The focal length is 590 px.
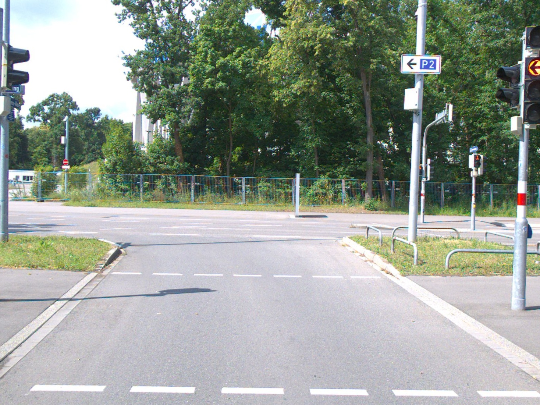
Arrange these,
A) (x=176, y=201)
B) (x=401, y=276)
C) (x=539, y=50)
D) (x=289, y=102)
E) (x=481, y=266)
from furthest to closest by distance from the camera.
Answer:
(x=289, y=102) > (x=176, y=201) > (x=481, y=266) > (x=401, y=276) > (x=539, y=50)

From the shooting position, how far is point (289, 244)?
1534 cm

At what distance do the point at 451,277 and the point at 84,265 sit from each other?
6381 millimetres

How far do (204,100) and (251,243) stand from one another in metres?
32.0

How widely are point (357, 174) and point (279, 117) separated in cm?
723

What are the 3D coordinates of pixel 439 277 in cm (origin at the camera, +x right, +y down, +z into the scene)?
(290, 122, 1013)

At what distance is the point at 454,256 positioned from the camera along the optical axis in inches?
481

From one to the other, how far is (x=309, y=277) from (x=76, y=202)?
111 feet

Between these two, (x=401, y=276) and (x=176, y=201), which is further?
(x=176, y=201)

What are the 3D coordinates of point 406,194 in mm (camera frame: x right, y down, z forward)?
(9681, -564, 41827)

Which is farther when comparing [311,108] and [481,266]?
[311,108]

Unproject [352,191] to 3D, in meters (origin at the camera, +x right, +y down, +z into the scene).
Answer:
(6.05, -0.73, 43.19)

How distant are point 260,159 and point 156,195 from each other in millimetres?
8693

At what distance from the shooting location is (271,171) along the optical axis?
148ft

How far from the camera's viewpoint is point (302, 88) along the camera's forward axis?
38038 mm

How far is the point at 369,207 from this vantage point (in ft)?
129

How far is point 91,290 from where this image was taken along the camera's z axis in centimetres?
874

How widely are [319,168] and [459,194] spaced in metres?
10.5

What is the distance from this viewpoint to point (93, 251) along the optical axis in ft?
39.8

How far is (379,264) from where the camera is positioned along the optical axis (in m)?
12.0

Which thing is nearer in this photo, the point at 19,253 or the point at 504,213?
the point at 19,253

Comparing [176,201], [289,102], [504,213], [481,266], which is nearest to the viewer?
[481,266]

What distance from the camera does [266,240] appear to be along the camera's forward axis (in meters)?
16.2
